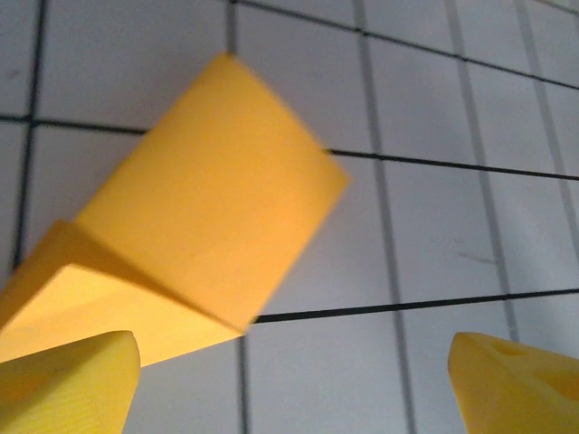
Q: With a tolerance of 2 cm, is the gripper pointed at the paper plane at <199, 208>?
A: Nope
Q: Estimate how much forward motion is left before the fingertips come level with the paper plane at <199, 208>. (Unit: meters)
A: Along the tool axis, the paper plane at <199, 208> sits beyond the tool tip by 0.079 m.
